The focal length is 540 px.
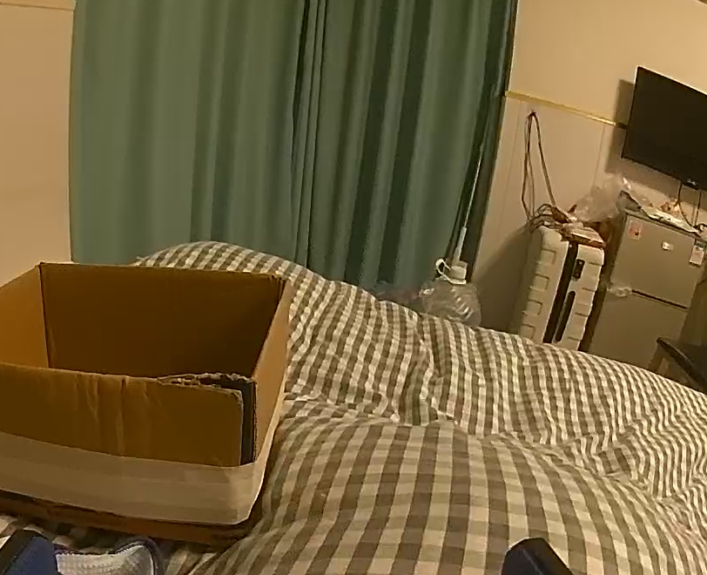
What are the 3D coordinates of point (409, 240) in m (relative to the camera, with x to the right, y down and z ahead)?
(0.274, -0.229, 2.607)

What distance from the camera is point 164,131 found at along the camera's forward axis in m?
1.402

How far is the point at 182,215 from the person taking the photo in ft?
5.188

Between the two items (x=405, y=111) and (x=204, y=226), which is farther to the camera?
(x=405, y=111)

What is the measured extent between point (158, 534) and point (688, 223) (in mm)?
2518

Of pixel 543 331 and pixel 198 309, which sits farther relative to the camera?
pixel 543 331

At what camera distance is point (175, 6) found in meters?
1.297

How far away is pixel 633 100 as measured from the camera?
2.094m

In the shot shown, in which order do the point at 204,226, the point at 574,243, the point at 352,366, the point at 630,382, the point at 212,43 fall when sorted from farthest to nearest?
the point at 574,243, the point at 204,226, the point at 212,43, the point at 630,382, the point at 352,366

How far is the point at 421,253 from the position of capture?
8.663 feet

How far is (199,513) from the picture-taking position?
27.3 centimetres

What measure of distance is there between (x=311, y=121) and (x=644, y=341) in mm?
1778

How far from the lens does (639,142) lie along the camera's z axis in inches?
84.53

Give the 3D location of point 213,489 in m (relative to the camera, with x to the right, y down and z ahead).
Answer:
(-0.075, 0.108, 0.269)

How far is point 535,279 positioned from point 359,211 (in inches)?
38.14

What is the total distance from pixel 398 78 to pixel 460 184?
22.65 inches

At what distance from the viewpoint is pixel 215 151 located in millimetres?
1733

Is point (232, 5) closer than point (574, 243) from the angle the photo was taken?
Yes

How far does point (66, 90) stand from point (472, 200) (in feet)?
6.436

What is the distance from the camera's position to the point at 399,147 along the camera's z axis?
2523mm

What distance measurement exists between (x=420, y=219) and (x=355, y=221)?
0.319 metres

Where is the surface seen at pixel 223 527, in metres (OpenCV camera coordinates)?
(-0.074, 0.138, 0.282)

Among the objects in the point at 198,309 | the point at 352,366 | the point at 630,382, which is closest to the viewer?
the point at 198,309
